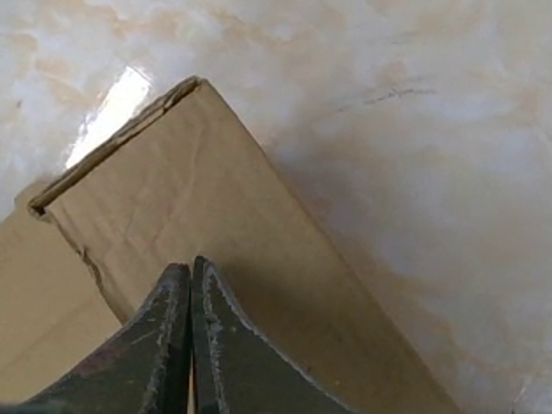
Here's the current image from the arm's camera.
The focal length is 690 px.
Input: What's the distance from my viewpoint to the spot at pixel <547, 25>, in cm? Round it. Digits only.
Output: 23
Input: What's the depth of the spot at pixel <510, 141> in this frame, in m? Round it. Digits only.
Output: 0.23
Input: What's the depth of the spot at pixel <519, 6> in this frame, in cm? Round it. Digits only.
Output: 23
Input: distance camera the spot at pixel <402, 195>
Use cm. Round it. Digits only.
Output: 24
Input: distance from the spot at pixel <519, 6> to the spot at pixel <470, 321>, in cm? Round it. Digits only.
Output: 10
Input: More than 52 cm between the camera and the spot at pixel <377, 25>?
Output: No.
